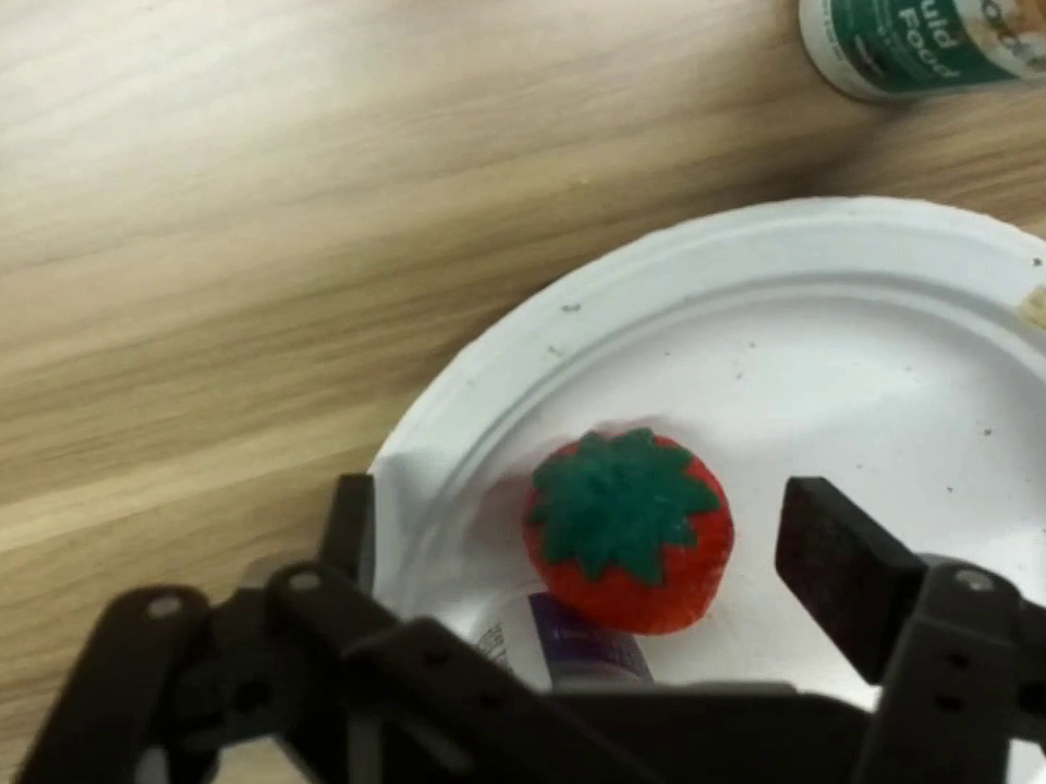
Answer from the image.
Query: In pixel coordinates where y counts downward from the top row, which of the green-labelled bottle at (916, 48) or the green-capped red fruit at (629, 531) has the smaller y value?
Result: The green-labelled bottle.
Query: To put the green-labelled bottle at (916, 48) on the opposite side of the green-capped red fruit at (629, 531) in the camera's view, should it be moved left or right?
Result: Left.
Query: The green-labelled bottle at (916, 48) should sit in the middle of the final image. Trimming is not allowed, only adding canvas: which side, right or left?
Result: Right.
